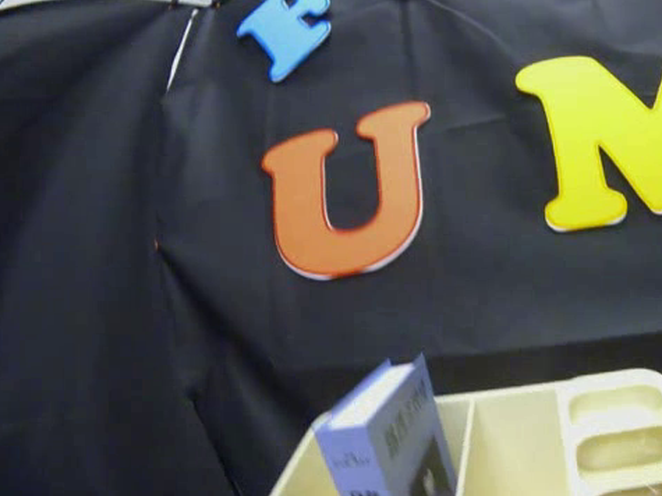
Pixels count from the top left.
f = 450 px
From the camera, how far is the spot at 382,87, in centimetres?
About 68.9 centimetres
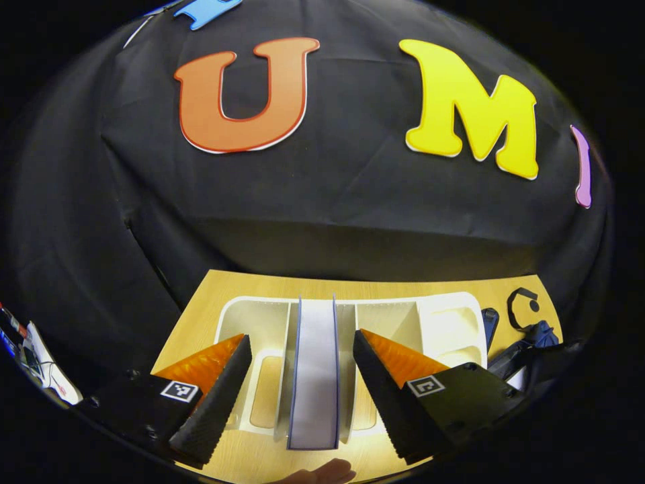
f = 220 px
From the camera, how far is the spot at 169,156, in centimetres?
About 32.8 centimetres
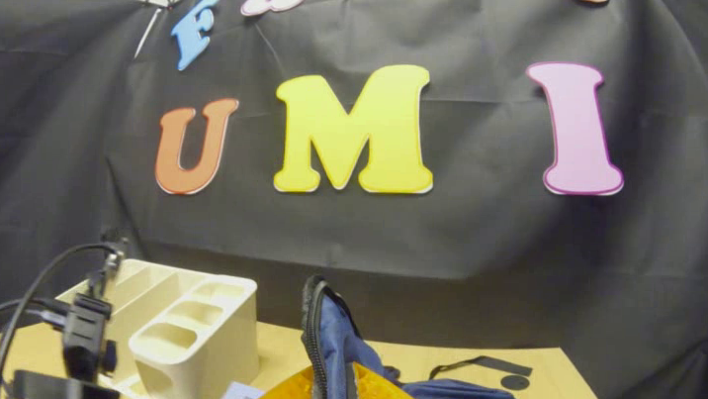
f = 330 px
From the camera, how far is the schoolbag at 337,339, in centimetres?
About 12.8 centimetres
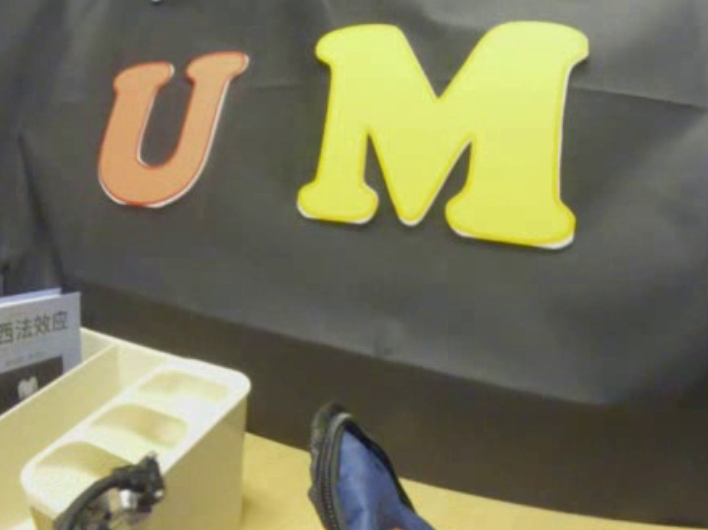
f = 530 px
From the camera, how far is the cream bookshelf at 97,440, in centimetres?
About 37.7 centimetres
